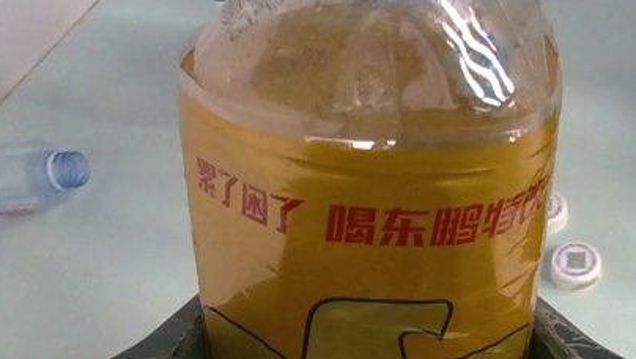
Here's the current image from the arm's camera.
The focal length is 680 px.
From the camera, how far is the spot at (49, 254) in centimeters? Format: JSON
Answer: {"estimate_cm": 54.6}
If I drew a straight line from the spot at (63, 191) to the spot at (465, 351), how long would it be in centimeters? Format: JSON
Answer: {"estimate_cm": 51.7}
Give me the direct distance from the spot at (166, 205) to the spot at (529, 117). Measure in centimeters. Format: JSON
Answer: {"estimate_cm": 48.0}
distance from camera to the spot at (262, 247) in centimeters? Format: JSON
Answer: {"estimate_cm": 9.3}
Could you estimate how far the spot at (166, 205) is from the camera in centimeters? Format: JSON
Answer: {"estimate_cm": 54.3}
